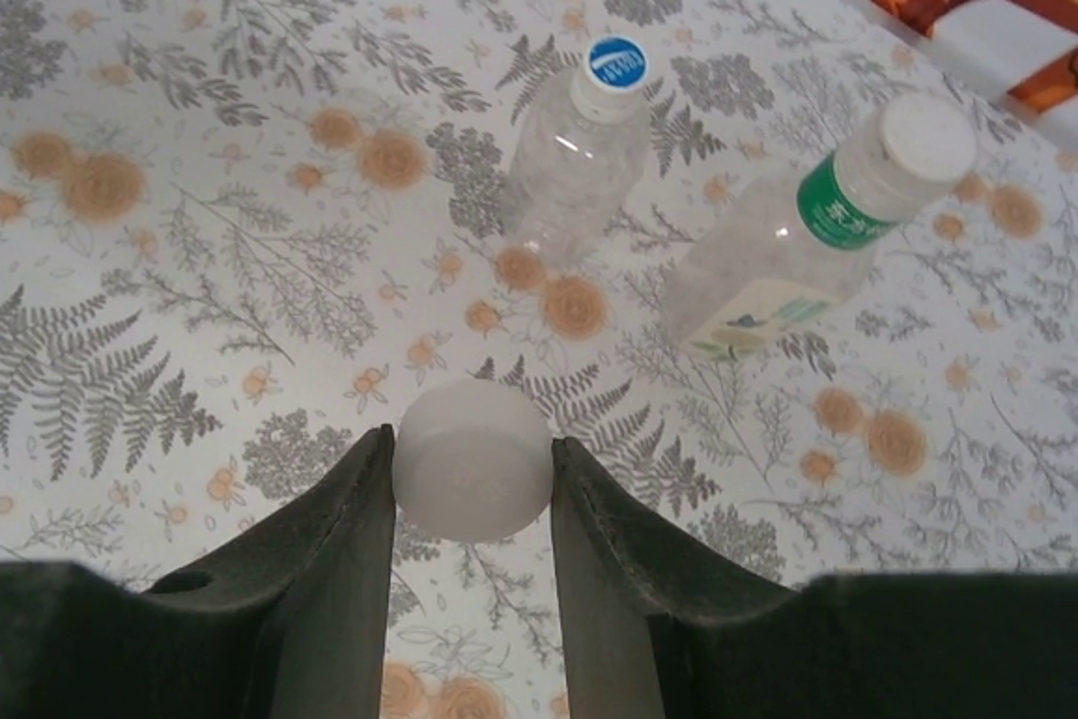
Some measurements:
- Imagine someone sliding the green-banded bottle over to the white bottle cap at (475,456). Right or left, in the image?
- left
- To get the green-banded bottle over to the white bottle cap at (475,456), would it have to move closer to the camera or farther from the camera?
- closer
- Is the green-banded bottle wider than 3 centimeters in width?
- yep
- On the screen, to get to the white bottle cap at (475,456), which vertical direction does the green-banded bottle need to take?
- down
